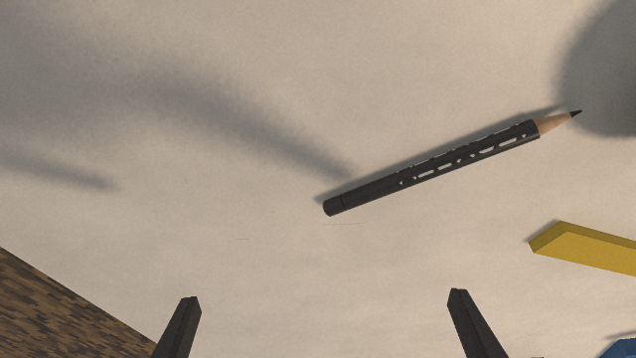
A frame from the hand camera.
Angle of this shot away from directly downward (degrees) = 47°
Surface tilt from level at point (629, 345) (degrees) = 90°
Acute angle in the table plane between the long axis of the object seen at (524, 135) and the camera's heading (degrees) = 60°
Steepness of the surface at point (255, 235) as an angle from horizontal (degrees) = 0°
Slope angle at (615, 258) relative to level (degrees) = 0°
